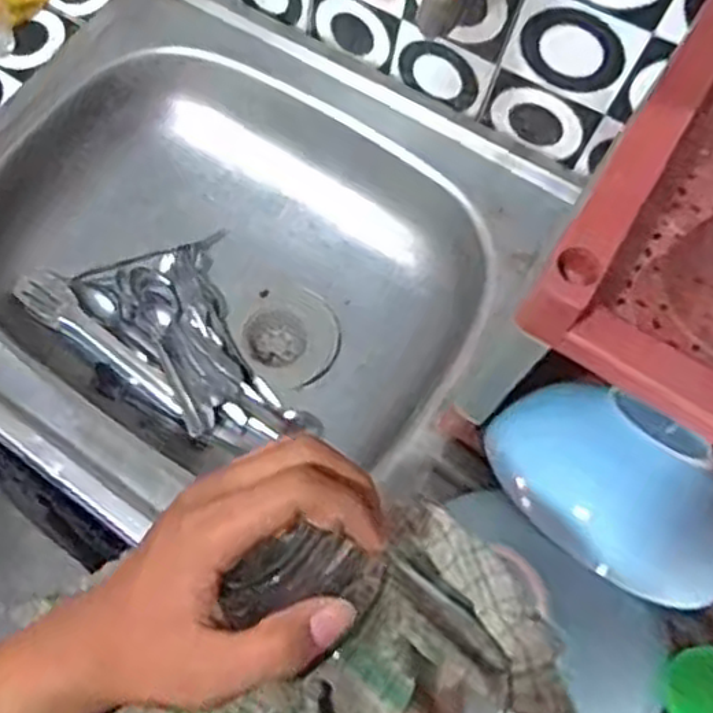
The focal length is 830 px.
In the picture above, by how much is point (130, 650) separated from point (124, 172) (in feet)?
2.16

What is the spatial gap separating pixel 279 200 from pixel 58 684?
65.1 centimetres

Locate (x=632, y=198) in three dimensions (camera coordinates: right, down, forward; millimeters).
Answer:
(148, -89, 477)

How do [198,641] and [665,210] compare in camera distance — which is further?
[665,210]

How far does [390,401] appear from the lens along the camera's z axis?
2.666 ft

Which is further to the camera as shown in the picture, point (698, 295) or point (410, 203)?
point (410, 203)

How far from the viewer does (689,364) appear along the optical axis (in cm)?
52.2

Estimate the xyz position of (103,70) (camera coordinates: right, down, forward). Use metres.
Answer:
(-0.272, -0.309, 0.835)

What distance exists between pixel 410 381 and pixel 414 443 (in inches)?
3.96

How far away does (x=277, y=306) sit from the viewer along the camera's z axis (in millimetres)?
881

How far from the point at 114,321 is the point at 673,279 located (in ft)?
1.76

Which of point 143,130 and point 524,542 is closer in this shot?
point 524,542

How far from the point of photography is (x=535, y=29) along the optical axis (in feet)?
2.31

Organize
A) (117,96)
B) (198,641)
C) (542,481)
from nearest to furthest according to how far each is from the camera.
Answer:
1. (198,641)
2. (542,481)
3. (117,96)

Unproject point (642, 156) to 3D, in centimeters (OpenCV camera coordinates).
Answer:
(15.7, -11.5, 48.9)

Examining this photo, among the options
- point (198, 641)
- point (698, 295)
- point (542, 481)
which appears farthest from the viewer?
point (542, 481)

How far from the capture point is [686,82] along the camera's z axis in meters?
0.51

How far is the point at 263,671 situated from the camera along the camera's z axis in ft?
1.02

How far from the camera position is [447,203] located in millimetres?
851

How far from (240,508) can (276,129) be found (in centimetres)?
65.5

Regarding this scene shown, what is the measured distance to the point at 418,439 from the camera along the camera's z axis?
28.57 inches

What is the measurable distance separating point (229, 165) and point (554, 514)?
0.51 meters

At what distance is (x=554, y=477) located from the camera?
62.5cm
